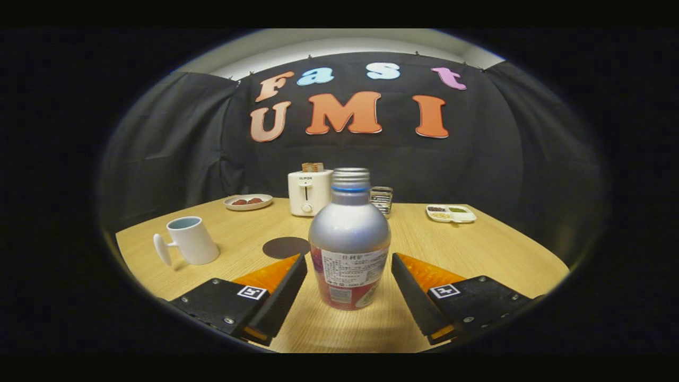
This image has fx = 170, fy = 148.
Looking at this photo, what's the depth of pixel (460, 239), in cm? Roughly is fine. Digits only.

34

How far is pixel (382, 92) from where the picture was taken, in cm? Roughly is fine. Digits only.

73

Pixel (430, 140) is it farther from camera than pixel (390, 303)? True or false?

True

I'm trying to figure out if pixel (457, 130) or pixel (283, 98) is closer to the camera. Which?

pixel (457, 130)

what depth is pixel (451, 186) at
Give it in cm. Roughly is fine. Digits only.

79

